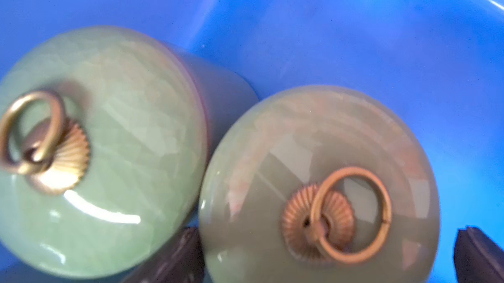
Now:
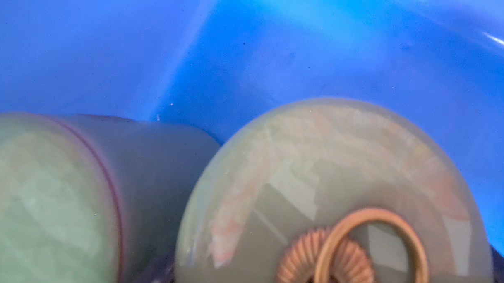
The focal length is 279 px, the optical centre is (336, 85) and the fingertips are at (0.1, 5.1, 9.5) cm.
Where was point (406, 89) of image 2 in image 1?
[416, 46]
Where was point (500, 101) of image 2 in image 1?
[497, 60]
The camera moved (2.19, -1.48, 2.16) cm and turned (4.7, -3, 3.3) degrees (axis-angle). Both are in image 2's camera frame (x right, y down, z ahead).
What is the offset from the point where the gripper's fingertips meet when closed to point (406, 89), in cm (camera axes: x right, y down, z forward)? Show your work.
Same point in image 1: (416, 46)
Lens distortion: small, but non-square pixels can throw off triangulation
Depth by eye ≈ 16.0 cm
Right of the camera = (x − centre x) × depth ÷ focal length = (406 − 336) × 16.0 ÷ 279 = 4.0 cm
Down from the camera = (y − centre y) × depth ÷ focal length = (89 − 85) × 16.0 ÷ 279 = 0.2 cm
Offset = (right, down, depth) − fingertips = (4.0, 0.2, 16.0) − (0.1, 5.1, 9.5) = (3.9, -4.9, 6.5) cm
Between the fingers? no
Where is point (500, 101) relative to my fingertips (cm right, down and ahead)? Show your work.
Same point in image 1: (497, 60)
Lens distortion: small, but non-square pixels can throw off triangulation
Depth by eye ≈ 15.3 cm
Right of the camera = (x − centre x) × depth ÷ focal length = (500 − 336) × 15.3 ÷ 279 = 9.0 cm
Down from the camera = (y − centre y) × depth ÷ focal length = (101 − 85) × 15.3 ÷ 279 = 0.9 cm
Offset = (right, down, depth) − fingertips = (9.0, 0.9, 15.3) − (0.1, 5.1, 9.5) = (8.9, -4.2, 5.8) cm
Between the fingers? no
